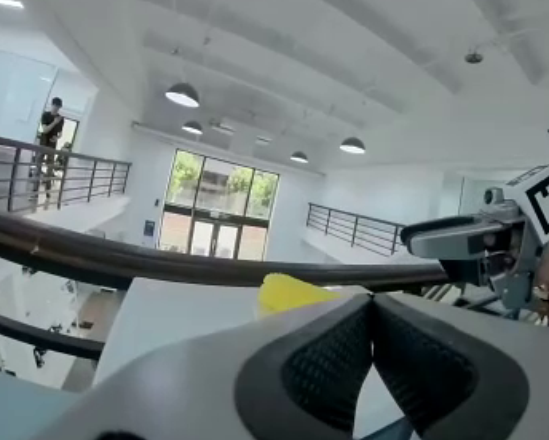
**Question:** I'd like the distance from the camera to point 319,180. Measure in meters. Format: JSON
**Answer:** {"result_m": 7.13}

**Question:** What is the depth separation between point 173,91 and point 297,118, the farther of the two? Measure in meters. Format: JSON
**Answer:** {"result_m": 3.08}

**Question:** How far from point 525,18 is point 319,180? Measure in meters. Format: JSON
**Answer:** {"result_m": 6.29}

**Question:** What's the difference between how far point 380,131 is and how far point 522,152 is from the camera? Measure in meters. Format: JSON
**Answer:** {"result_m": 3.00}

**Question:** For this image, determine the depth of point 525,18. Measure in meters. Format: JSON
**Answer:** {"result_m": 1.05}

